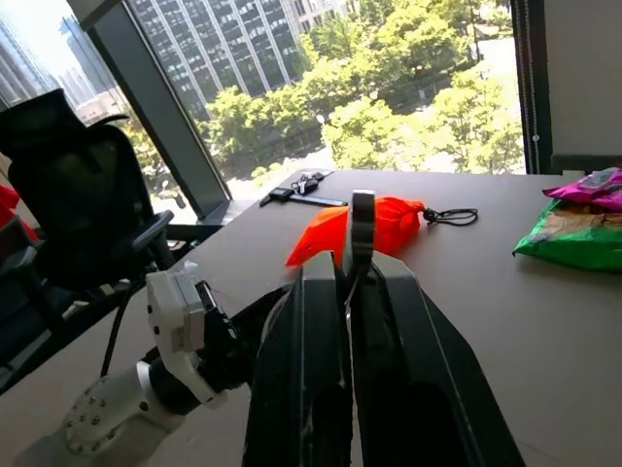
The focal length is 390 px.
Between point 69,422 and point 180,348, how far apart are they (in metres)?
0.121

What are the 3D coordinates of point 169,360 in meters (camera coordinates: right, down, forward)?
(-0.102, 0.089, 0.276)

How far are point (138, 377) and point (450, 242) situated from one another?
0.402m

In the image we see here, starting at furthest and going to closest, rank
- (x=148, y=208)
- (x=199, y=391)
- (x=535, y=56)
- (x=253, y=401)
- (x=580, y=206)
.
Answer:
(x=148, y=208) > (x=535, y=56) > (x=580, y=206) > (x=199, y=391) > (x=253, y=401)

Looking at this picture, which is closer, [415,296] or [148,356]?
[415,296]

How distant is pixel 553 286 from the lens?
40.6cm

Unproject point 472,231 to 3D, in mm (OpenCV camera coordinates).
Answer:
(217, -8, 519)

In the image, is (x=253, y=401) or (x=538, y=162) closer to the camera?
(x=253, y=401)

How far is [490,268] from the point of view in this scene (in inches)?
18.02

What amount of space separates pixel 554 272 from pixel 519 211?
0.396 feet

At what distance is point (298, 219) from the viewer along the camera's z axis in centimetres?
73.2

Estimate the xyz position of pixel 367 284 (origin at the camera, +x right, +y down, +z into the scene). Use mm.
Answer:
(12, 10, 79)

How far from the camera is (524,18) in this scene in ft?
2.133

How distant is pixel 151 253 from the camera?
101.3 centimetres

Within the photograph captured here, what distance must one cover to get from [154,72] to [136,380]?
3.791 ft

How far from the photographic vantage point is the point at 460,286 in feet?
1.485

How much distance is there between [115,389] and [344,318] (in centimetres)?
29.5

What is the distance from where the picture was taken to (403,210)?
1.798 ft

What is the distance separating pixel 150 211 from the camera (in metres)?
1.044

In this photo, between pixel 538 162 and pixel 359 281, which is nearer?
pixel 359 281

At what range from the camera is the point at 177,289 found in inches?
10.85

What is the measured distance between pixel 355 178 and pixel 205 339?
562 millimetres

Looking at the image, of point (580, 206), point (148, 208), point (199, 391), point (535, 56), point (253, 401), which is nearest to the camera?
point (253, 401)
